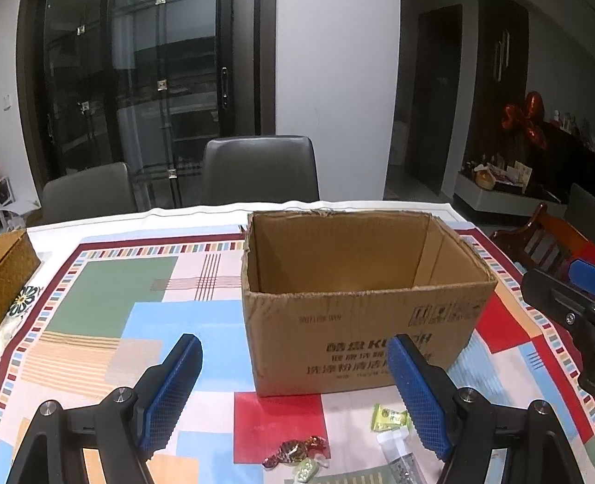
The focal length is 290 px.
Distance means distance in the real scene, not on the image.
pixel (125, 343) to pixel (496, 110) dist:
290.7 cm
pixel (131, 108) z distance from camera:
124.3 cm
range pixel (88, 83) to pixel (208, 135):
85.2 cm
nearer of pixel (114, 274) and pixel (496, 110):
Pixel (114, 274)
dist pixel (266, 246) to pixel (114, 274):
32.5 cm
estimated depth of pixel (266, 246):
34.3 cm
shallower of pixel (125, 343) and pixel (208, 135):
Pixel (125, 343)
